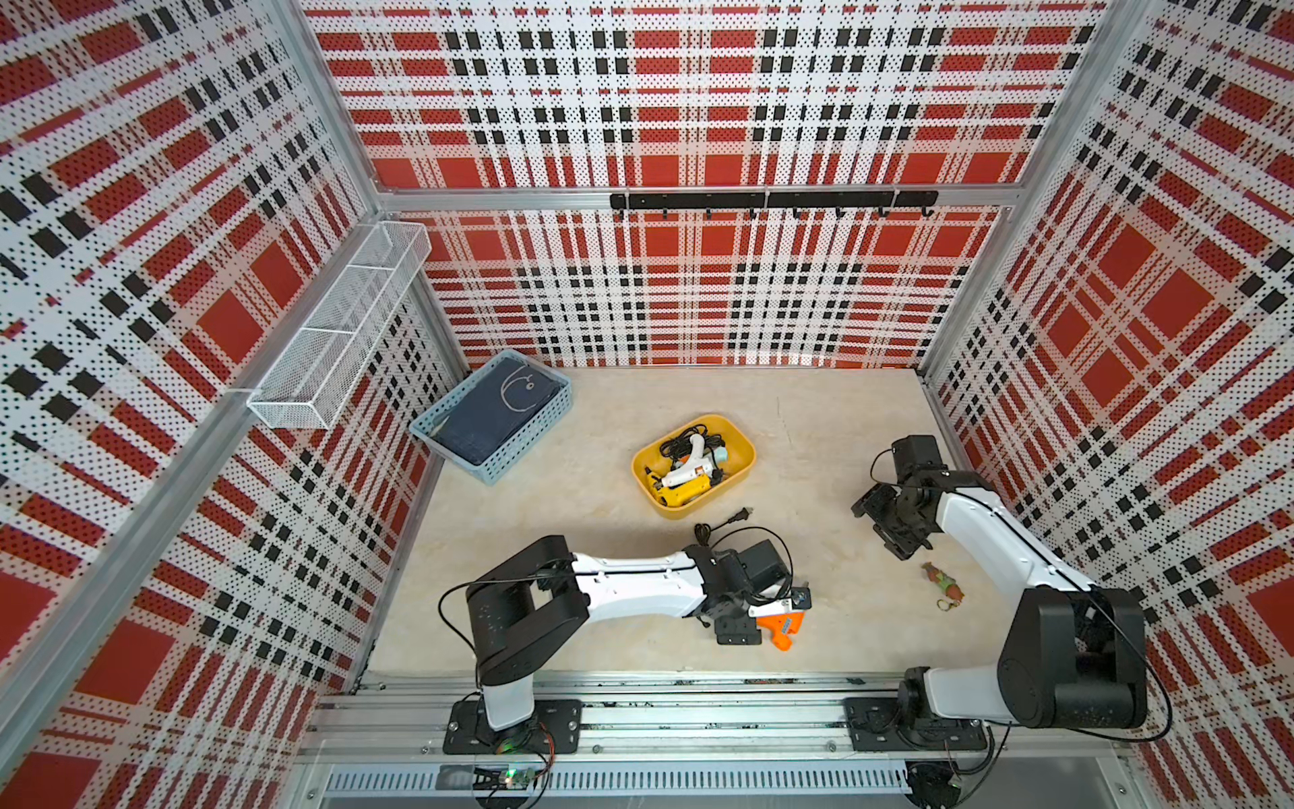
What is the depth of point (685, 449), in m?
1.049
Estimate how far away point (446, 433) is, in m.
1.068
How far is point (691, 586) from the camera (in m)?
0.570
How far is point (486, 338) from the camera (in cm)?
121.6
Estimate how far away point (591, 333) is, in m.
1.213
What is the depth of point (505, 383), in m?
1.105
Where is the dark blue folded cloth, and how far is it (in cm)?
(513, 390), 109.3 cm
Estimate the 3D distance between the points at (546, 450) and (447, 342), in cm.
36.3
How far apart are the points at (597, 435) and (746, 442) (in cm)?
33.7
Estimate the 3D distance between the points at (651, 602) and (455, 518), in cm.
62.2
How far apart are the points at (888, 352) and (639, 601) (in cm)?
99.0
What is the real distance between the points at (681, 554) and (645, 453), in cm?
42.8
